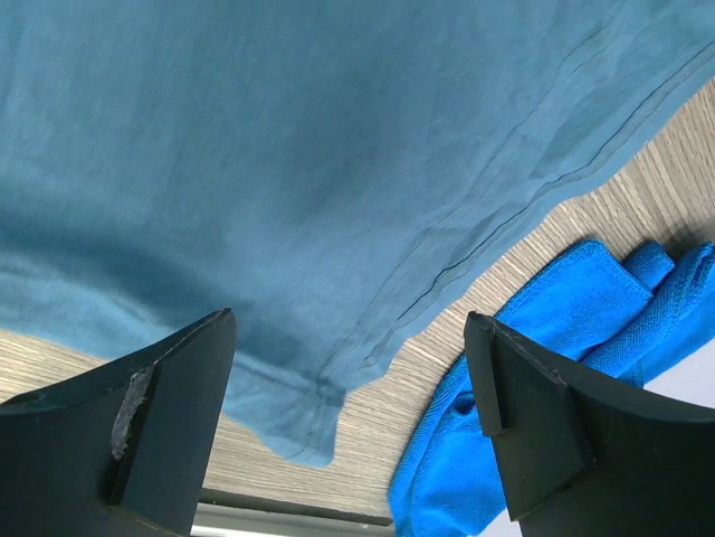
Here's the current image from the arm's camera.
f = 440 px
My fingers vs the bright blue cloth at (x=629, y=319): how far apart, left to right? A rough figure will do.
Right 16 centimeters
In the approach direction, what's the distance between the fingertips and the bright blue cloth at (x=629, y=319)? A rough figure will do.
Approx. 6 centimeters
